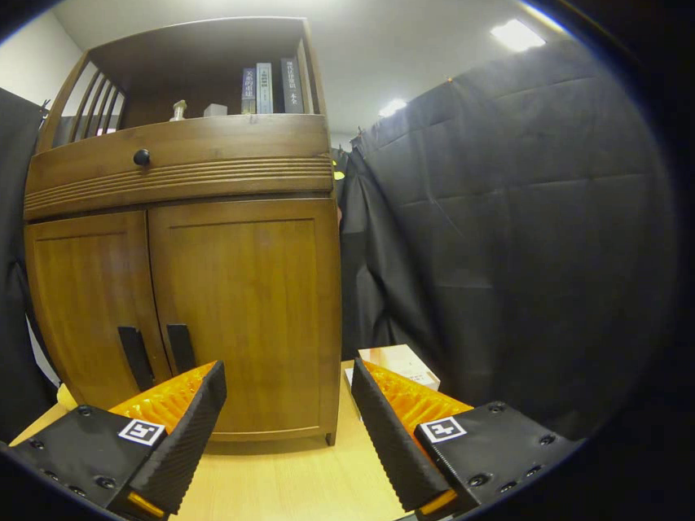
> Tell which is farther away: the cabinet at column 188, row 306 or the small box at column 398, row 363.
small box
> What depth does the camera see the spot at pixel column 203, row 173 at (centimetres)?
30.4
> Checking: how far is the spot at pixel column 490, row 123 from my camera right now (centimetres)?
74.2
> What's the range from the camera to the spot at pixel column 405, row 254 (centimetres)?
129.7
